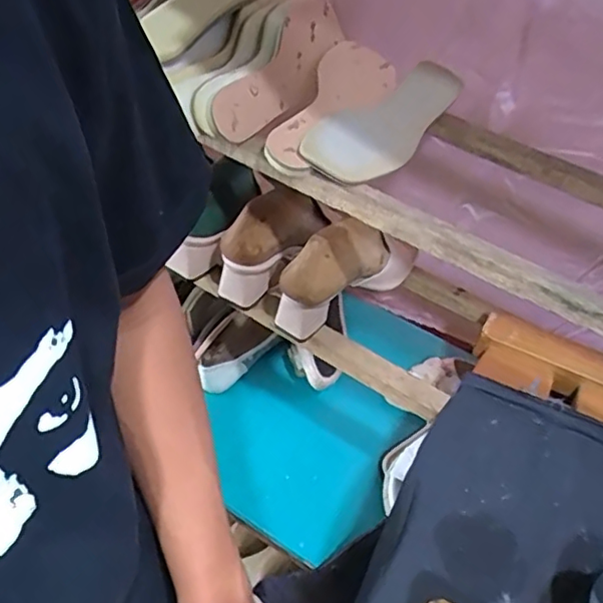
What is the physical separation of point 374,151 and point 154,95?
0.916ft

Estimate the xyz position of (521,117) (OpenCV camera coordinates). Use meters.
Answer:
(0.345, -0.289, 0.947)

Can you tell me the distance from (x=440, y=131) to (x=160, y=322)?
396 millimetres

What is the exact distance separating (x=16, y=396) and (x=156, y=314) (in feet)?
0.630

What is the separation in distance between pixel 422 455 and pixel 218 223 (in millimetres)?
353

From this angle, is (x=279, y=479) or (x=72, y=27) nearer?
(x=72, y=27)

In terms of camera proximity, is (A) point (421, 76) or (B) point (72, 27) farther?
(A) point (421, 76)

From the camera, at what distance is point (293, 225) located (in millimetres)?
703

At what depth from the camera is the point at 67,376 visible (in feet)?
0.888

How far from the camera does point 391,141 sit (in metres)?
0.615

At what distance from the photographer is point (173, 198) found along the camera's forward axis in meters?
0.403

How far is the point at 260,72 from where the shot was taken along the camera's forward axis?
1.975 ft

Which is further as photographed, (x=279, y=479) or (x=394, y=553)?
(x=279, y=479)

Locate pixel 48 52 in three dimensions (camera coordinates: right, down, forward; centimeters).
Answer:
(-10.2, -10.0, 24.2)

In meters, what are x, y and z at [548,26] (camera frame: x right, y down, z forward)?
(0.308, -0.343, 0.752)

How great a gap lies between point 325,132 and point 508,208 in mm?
488

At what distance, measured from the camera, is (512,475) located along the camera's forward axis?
0.576 m

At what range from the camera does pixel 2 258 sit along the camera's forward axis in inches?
8.96

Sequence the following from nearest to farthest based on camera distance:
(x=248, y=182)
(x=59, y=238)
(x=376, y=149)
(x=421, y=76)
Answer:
(x=59, y=238), (x=376, y=149), (x=421, y=76), (x=248, y=182)

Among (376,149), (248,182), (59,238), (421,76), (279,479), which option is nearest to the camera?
(59,238)

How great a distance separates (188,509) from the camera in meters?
0.443

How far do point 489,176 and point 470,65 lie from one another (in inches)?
6.60

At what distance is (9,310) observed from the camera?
0.235 meters
